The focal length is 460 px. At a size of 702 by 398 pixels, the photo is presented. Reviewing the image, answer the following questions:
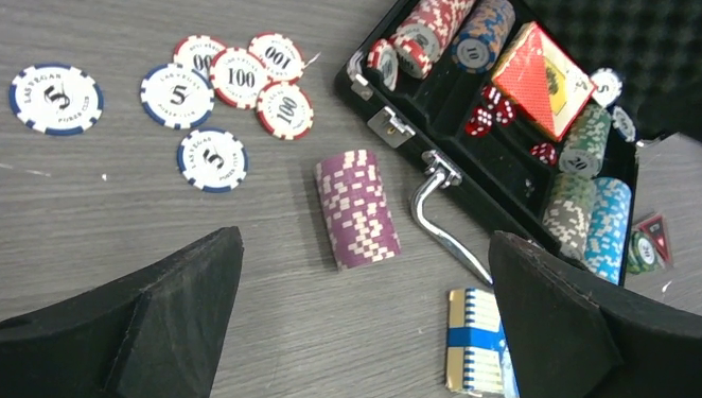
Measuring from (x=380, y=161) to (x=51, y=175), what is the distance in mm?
199

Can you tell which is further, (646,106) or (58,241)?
(646,106)

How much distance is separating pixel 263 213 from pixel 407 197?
11.2 cm

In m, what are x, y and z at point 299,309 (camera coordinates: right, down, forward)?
(-0.029, 0.064, 0.270)

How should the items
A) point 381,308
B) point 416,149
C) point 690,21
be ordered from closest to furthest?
point 381,308 < point 416,149 < point 690,21

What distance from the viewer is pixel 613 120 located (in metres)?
0.44

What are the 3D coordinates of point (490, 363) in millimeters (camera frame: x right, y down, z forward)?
(91, 107, 298)

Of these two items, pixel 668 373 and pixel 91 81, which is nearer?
pixel 668 373

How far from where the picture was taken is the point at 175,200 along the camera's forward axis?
0.25m

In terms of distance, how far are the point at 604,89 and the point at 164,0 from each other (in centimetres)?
40.5

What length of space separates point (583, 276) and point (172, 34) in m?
0.27

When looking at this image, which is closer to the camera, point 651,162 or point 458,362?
point 458,362

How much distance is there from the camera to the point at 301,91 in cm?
31.0

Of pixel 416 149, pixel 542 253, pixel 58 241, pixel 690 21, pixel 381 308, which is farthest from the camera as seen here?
pixel 690 21

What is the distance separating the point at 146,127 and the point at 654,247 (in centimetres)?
50.3

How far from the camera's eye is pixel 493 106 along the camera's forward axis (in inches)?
15.07

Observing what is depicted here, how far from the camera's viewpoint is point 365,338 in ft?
0.94

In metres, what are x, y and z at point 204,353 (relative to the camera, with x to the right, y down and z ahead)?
(-0.037, 0.040, 0.120)

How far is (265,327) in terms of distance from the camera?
257 millimetres

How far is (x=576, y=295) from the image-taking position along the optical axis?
8.9 cm

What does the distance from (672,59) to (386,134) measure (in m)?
0.32

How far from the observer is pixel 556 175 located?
39.5 centimetres

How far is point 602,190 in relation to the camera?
40.7cm
